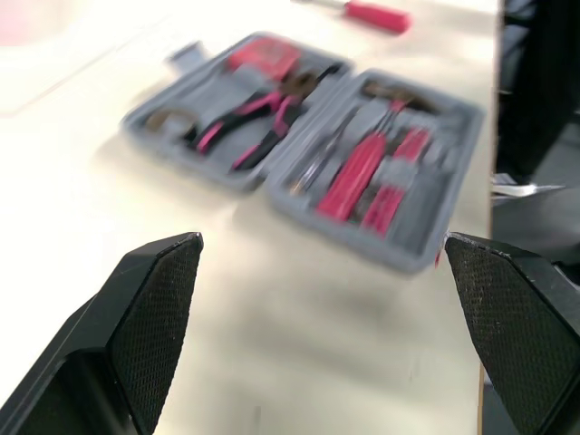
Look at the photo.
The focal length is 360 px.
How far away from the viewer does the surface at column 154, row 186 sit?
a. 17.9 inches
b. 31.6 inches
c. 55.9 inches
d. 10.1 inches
d
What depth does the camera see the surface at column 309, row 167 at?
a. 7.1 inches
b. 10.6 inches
b
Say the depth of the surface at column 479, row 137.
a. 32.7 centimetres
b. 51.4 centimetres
a
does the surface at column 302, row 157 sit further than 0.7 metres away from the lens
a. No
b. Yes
a
